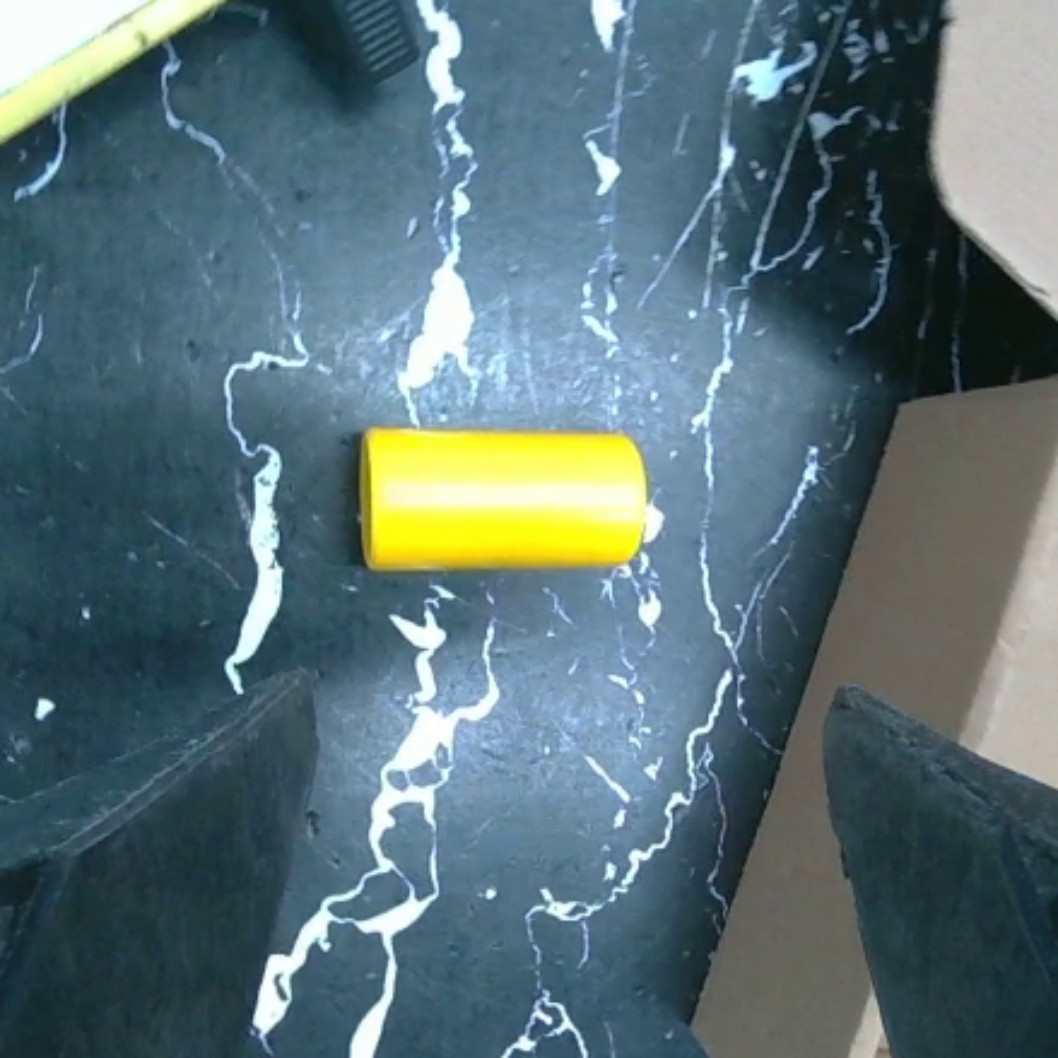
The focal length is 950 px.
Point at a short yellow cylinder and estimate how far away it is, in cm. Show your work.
Location: (504, 497)
Endpoints: (360, 498), (649, 498)
Size in the image = 649 - 360 = 289 px
Actual size ≈ 6.0 cm
Depth = focal length · actual size / size in the image = 950 · 6.0 / 289 = 19.7 cm
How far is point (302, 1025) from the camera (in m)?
0.23
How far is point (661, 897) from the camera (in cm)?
25.2
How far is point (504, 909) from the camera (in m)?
0.24
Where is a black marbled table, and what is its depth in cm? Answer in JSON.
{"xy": [112, 483], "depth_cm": 19.8}
